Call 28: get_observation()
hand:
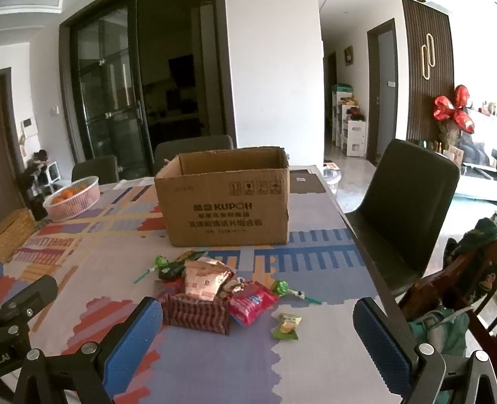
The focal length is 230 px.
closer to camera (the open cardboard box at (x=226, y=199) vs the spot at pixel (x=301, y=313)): The spot at pixel (x=301, y=313)
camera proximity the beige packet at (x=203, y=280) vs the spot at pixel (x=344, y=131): The beige packet at (x=203, y=280)
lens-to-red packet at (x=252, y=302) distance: 274 millimetres
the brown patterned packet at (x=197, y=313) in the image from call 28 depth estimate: 272 millimetres
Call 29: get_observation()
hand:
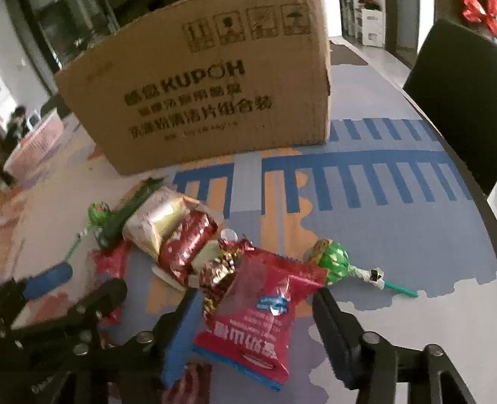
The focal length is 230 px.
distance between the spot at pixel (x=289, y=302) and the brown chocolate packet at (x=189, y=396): 84 millimetres
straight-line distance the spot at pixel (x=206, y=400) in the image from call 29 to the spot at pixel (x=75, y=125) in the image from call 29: 689 millimetres
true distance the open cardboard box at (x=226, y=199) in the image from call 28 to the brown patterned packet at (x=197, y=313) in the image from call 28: 187 millimetres
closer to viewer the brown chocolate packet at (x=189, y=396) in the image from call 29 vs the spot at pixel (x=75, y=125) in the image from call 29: The brown chocolate packet at (x=189, y=396) in the image from call 29
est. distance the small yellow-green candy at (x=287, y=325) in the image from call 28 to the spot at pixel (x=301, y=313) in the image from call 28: 40 millimetres
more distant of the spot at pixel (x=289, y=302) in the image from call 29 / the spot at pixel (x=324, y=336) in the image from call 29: The spot at pixel (x=289, y=302) in the image from call 29
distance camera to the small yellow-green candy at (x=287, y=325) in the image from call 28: 252 millimetres
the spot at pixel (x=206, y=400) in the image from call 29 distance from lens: 96 millimetres
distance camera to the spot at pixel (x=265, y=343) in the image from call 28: 246 millimetres
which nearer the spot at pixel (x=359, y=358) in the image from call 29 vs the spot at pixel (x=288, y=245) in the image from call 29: The spot at pixel (x=359, y=358) in the image from call 29
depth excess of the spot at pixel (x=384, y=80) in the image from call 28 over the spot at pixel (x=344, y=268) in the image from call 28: 2353 millimetres
